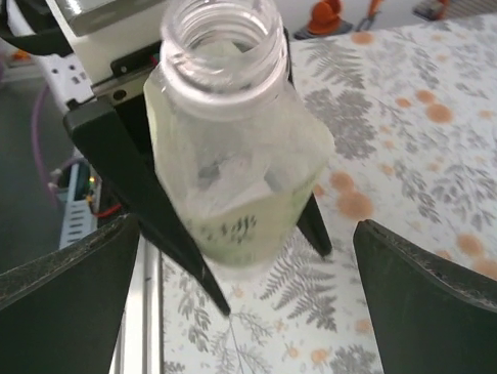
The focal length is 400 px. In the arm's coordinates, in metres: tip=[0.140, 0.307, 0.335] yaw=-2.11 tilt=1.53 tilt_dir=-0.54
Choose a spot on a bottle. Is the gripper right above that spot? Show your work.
Bottle: pixel (241, 151)
Going straight down, the gripper lands at: (244, 226)
Error right in the picture ≈ 0.003 m
Error up in the picture ≈ -0.005 m (measured parallel to the ground, though from here the point appears above the landing spot)
Picture right, in the arm's axes = (cos(yaw), sin(yaw)) = (cos(-2.11), sin(-2.11)) = (-0.513, -0.858)
Picture up, in the arm's axes = (-sin(yaw), cos(yaw)) = (0.858, -0.513)
Move = error right * picture right + error up * picture up = 0.003 * (-0.513, -0.858) + (-0.005) * (0.858, -0.513) = (-0.006, 0.000) m
Goal = tip + move = (0.140, 0.307) + (-0.006, 0.000) = (0.134, 0.307) m
Length of the move = sqrt((-0.006)^2 + 0.000^2) = 0.006 m
Lined up (within 0.02 m)? 0.006 < 0.02, so yes
